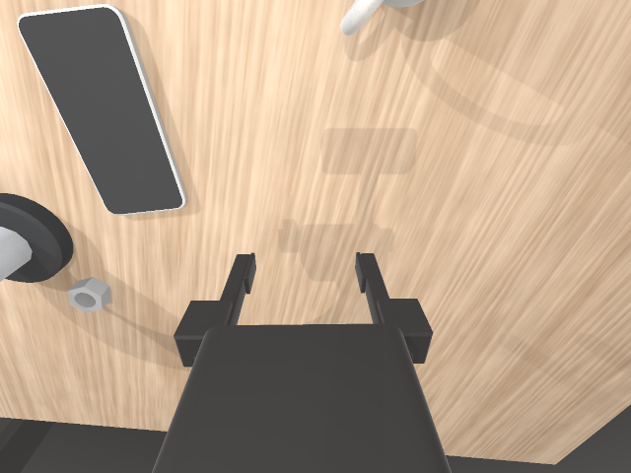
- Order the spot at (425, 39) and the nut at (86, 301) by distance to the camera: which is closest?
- the spot at (425, 39)
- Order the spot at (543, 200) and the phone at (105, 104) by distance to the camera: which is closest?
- the phone at (105, 104)
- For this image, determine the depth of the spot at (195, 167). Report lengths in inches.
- around 10.7in
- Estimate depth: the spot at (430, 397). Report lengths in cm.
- around 45.9cm
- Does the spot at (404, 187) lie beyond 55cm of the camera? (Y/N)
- N
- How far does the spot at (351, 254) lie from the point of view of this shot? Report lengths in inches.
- around 12.8in
